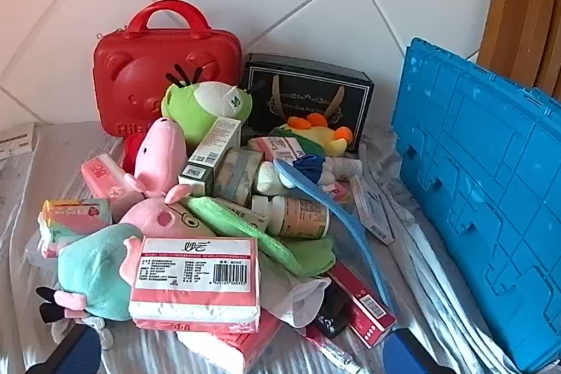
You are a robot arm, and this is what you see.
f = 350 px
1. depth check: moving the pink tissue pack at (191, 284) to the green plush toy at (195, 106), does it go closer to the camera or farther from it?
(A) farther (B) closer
(A) farther
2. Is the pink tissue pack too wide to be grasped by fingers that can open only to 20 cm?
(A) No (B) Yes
(A) No
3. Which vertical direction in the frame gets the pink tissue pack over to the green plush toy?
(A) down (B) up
(B) up
